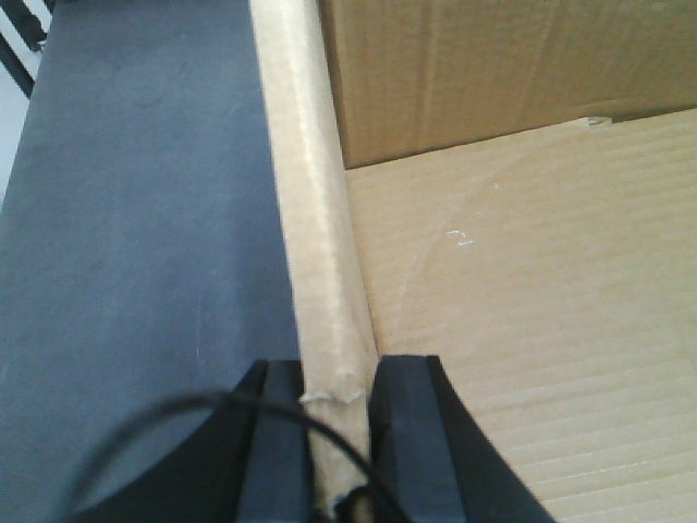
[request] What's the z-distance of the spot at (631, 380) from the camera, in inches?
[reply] 10.6 inches
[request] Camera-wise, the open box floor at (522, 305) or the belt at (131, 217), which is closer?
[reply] the open box floor
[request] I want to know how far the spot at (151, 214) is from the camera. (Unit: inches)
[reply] 23.5 inches
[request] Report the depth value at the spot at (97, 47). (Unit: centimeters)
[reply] 77.9 centimeters
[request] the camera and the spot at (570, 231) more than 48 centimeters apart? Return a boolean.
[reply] false
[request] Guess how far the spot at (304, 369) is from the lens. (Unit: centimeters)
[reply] 9.3 centimeters
